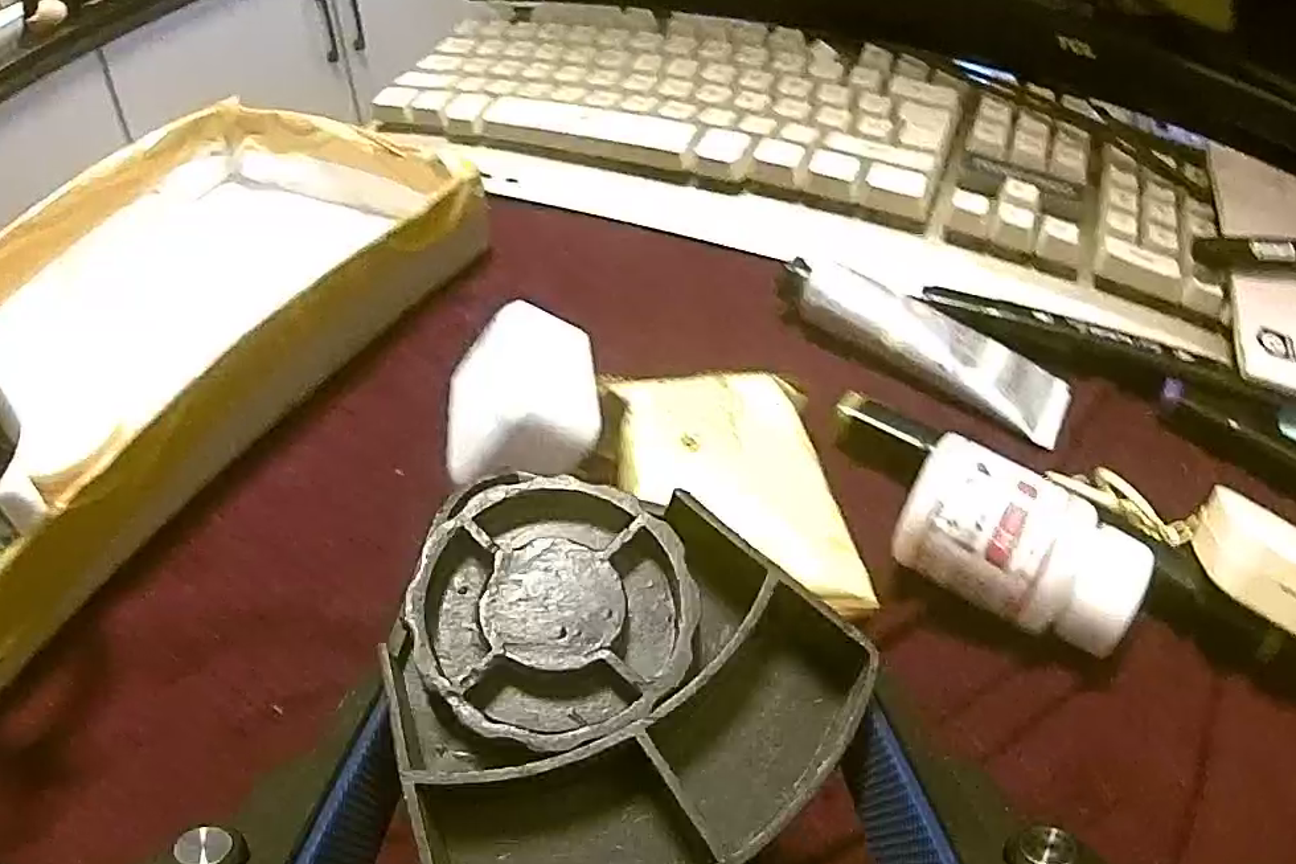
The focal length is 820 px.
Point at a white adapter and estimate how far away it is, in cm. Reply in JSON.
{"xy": [521, 388], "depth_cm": 19.8}
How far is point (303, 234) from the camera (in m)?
0.34
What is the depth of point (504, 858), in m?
0.09
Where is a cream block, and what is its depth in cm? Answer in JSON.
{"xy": [1284, 578], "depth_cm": 15.1}
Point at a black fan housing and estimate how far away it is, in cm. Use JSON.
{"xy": [623, 699], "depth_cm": 10.3}
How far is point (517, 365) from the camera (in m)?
0.20
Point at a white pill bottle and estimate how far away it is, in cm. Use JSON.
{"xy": [1021, 543], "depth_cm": 16.9}
